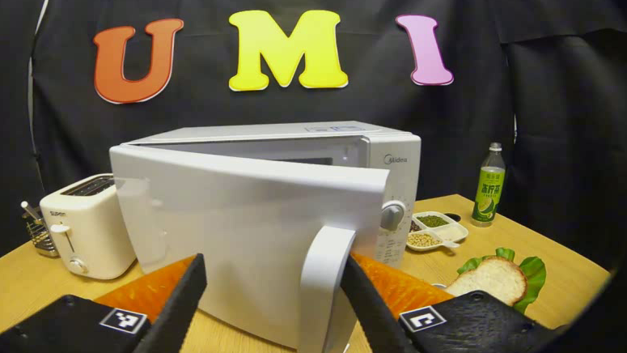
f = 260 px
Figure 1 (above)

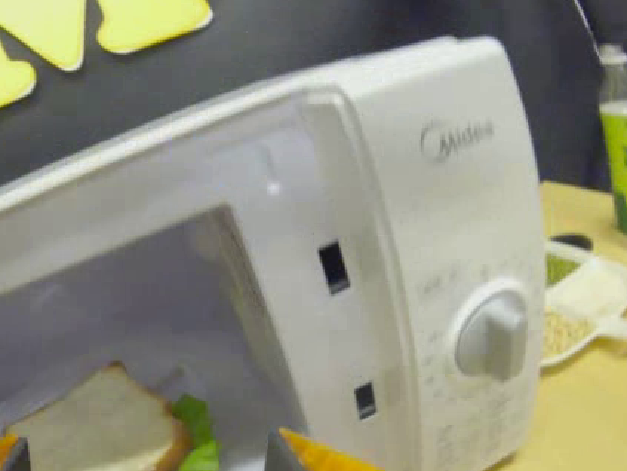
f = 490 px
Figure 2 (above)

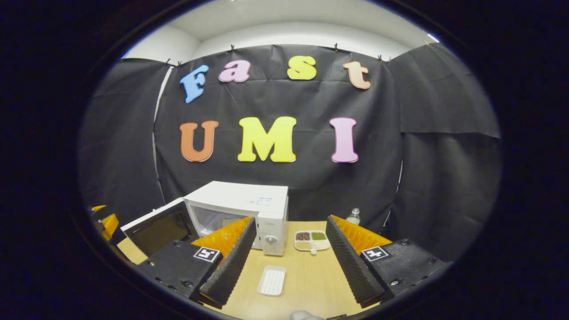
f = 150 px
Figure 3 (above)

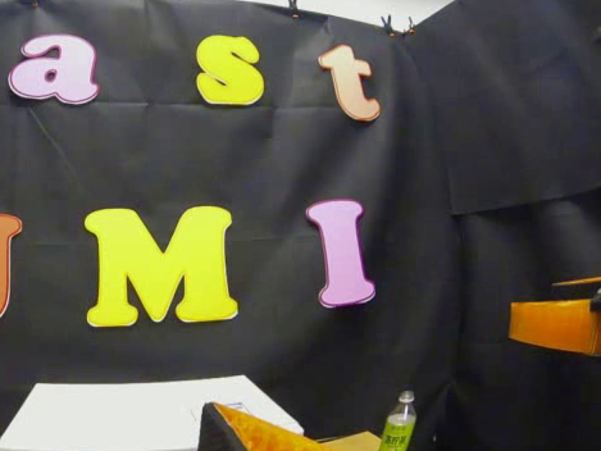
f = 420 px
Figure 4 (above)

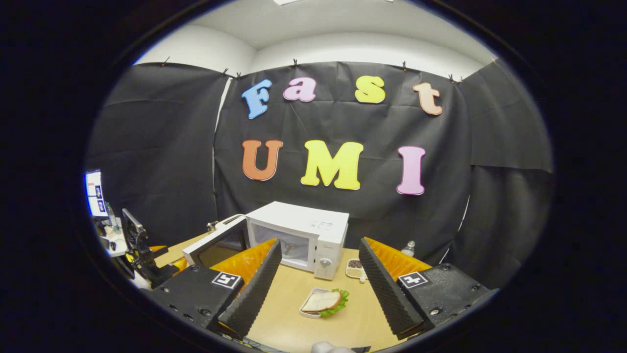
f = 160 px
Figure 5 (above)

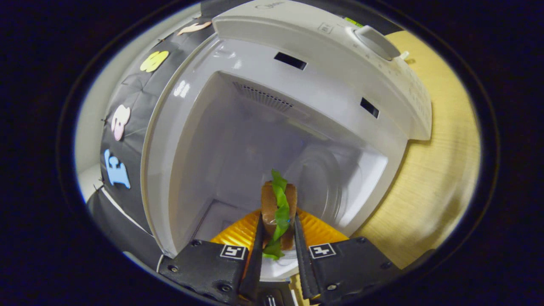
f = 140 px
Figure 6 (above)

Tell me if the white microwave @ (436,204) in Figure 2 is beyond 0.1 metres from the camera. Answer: yes
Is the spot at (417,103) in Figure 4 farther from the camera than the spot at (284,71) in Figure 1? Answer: yes
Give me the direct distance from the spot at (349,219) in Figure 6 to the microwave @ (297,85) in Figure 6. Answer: 0.147 metres
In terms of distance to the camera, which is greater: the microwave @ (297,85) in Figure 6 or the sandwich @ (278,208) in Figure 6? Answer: the sandwich
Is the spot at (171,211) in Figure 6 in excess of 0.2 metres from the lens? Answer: no
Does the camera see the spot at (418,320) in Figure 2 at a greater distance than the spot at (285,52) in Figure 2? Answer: no
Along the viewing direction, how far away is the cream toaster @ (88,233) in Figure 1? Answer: 0.257 metres
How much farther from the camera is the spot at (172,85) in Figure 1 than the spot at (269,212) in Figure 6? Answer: 0.488 metres
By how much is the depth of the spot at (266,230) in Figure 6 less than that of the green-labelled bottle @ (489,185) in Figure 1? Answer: 0.352 metres
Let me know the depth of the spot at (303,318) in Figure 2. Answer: 0.184 metres
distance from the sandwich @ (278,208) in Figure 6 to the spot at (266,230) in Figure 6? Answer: 0.027 metres
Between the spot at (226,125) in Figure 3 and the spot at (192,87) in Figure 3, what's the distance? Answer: 0.512 metres
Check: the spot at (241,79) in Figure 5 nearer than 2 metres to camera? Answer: yes
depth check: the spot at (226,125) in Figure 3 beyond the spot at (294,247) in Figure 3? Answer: yes
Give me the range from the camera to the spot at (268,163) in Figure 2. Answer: 0.160 metres
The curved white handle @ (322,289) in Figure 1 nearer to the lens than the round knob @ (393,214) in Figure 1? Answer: yes
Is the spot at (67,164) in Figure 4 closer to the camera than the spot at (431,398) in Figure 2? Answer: no
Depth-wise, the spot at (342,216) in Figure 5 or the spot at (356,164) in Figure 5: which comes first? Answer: the spot at (342,216) in Figure 5
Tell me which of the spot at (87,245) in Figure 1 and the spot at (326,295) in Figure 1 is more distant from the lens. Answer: the spot at (87,245) in Figure 1
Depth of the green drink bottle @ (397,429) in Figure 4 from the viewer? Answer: 0.553 metres
